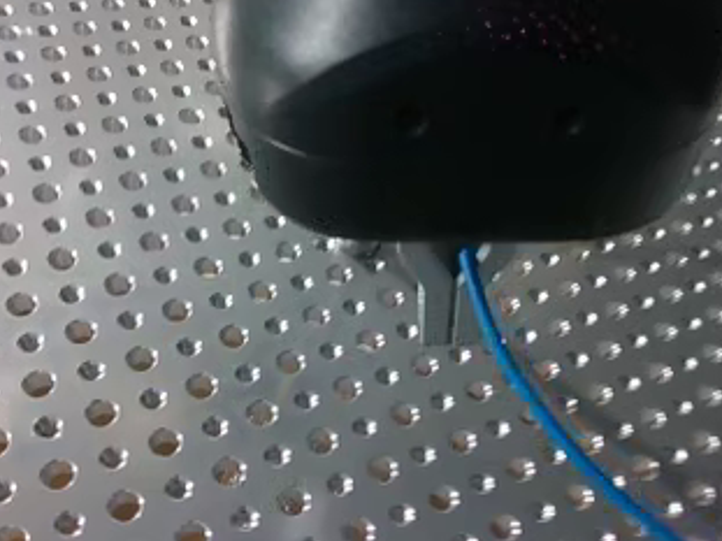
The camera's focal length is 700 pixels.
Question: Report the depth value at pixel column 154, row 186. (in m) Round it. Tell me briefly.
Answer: Pixel column 154, row 186 lies at roughly 0.26m from the camera.

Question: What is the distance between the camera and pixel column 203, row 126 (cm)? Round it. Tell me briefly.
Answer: In camera coordinates, pixel column 203, row 126 has a depth of 28cm.

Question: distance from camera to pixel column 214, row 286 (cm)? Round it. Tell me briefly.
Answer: The depth of pixel column 214, row 286 is 24cm.

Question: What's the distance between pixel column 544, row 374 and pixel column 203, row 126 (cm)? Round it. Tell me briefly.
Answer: Straight-line distance, pixel column 544, row 374 to pixel column 203, row 126: 16cm.

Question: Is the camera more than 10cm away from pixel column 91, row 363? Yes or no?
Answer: Yes

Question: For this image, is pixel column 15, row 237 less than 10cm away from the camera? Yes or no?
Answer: No

